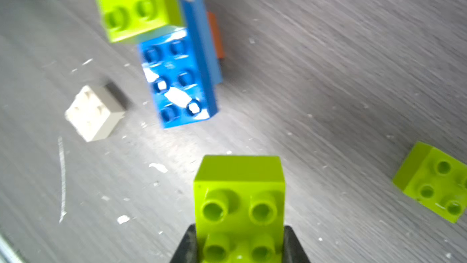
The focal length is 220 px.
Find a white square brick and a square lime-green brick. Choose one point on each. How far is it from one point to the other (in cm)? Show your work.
White square brick: pixel (96, 111), depth ≈ 18.3 cm
Square lime-green brick: pixel (240, 184), depth ≈ 7.2 cm
Gap in the image plane ≈ 12.4 cm
Depth gap = 18.3 - 7.2 = 11.1 cm
Total distance = sqrt(gap in the image plane^2 + depth gap^2) = sqrt(12.4^2 + 11.1^2) = 16.6 cm
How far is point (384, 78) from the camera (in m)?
0.15
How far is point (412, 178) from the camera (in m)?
0.14
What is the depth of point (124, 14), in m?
0.10
